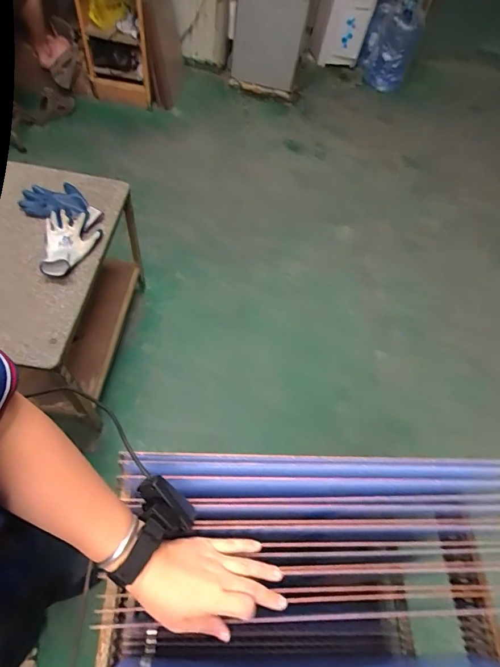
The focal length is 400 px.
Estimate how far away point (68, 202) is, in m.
1.03
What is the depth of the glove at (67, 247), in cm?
98.5
